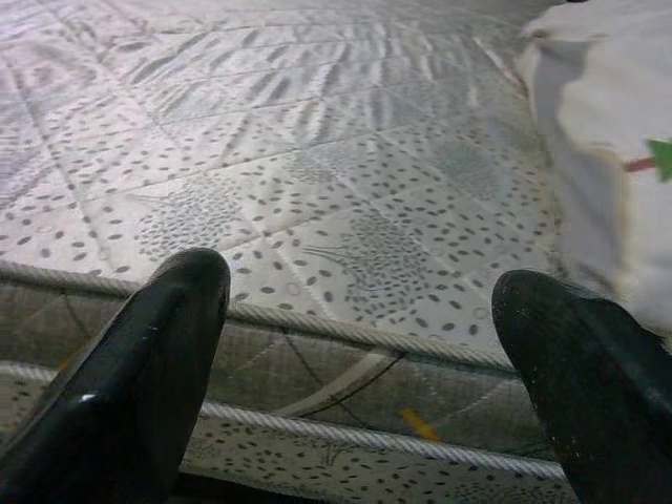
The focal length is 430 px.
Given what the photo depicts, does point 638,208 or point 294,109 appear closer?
point 638,208

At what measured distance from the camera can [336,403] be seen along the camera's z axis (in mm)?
260

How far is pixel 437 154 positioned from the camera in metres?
0.44

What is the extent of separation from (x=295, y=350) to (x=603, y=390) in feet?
0.67

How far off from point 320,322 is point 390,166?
205mm

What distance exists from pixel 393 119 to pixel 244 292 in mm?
310

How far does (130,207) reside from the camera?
0.32m

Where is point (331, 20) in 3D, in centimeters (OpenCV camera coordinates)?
(-1.2, -42.8, 78.7)

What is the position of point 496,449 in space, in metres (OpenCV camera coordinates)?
(0.099, 0.123, 0.264)

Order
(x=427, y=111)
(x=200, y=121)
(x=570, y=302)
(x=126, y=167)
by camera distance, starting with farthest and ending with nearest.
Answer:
(x=427, y=111) > (x=200, y=121) > (x=126, y=167) > (x=570, y=302)

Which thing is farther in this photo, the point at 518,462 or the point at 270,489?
the point at 270,489

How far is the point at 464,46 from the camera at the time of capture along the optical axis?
2.493 ft

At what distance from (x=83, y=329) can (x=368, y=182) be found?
243mm

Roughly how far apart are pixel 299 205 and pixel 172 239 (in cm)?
9.9

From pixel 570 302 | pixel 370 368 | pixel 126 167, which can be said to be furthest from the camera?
pixel 126 167

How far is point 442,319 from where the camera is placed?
26.9 cm

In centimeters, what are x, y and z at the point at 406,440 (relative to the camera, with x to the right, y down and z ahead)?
(4.3, 11.8, 26.6)

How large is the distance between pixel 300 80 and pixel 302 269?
0.35m

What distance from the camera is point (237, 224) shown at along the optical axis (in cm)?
31.4

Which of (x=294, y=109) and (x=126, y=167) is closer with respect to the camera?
(x=126, y=167)

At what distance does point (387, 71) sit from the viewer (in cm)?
61.4

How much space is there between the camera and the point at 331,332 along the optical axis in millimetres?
251

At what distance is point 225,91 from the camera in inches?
19.39
